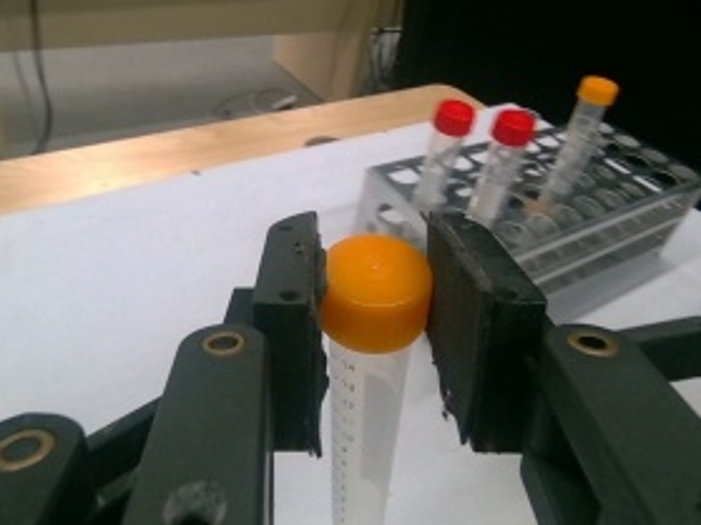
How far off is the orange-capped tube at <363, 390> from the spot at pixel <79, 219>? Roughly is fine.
~0.3 m
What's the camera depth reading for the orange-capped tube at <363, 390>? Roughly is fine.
~0.1 m
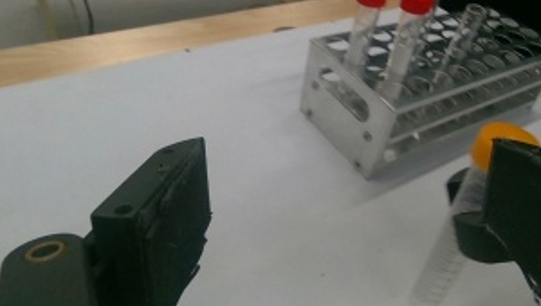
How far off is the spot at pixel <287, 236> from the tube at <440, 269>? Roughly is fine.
~0.1 m
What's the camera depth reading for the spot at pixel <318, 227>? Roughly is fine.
~0.3 m
